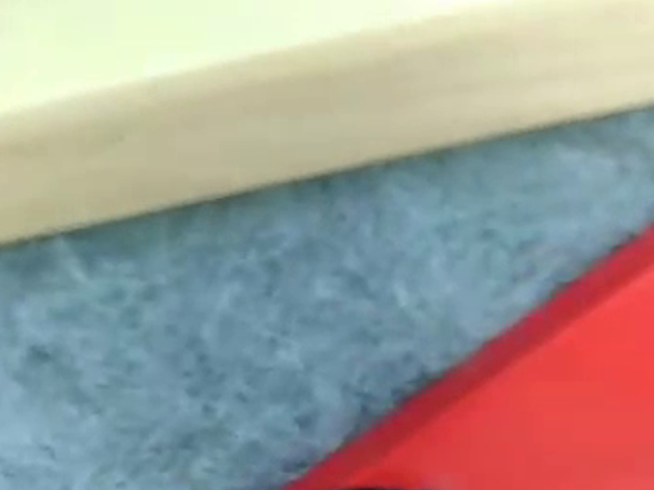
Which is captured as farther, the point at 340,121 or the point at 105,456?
the point at 105,456

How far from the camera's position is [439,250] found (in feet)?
0.305

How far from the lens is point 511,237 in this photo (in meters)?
0.091

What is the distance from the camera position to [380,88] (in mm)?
73

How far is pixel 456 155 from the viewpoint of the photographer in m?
0.086

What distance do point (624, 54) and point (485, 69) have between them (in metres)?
0.012

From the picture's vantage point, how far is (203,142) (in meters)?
0.077

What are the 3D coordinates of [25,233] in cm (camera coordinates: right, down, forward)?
(-2.7, -0.1, 8.4)

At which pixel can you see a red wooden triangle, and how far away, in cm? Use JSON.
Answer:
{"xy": [593, 416], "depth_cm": 9.9}

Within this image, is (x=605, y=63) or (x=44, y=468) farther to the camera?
(x=44, y=468)

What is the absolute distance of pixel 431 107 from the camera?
0.242ft

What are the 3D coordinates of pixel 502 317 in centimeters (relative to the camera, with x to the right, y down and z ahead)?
(2.0, 0.8, 9.7)

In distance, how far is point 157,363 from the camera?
0.103 metres

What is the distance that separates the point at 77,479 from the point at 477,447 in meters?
0.052

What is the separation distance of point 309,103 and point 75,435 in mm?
59

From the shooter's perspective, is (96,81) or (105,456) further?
(105,456)

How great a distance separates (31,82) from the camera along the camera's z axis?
0.083 meters
